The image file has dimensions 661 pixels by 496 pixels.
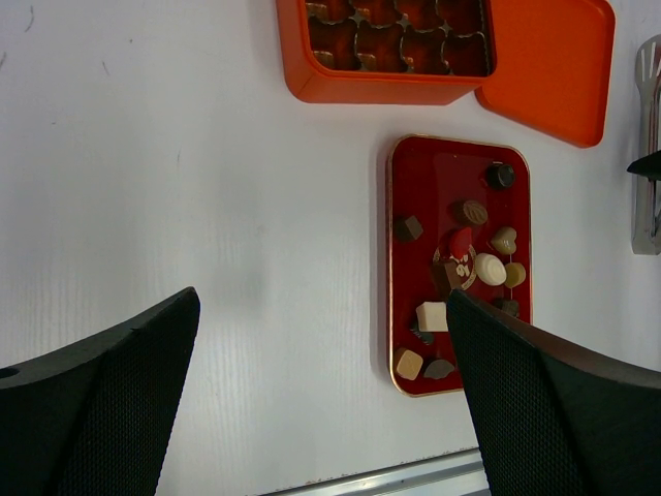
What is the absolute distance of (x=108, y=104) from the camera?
0.975ft

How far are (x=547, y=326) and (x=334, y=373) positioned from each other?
259 millimetres

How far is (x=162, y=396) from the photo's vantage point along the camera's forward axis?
0.380 feet

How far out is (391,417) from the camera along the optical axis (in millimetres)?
375

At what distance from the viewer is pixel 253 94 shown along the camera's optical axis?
1.104 feet

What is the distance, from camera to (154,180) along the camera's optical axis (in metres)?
0.307

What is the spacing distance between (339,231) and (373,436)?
18.9 centimetres

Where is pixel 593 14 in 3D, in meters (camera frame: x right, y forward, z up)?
(0.318, 0.487, 0.286)

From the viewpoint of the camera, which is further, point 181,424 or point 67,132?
point 181,424

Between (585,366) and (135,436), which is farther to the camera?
(135,436)

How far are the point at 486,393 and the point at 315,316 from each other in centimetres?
24.4

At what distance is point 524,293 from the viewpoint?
16.44 inches

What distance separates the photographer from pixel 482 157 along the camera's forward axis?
1.370ft

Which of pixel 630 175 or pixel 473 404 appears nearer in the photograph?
pixel 473 404

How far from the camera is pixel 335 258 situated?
0.359m

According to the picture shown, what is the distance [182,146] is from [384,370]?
260 mm

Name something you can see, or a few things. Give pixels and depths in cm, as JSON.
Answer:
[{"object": "chocolate", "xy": [490, 271], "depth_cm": 40.6}]

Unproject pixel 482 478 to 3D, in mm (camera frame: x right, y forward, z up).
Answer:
(155, 410, -233)
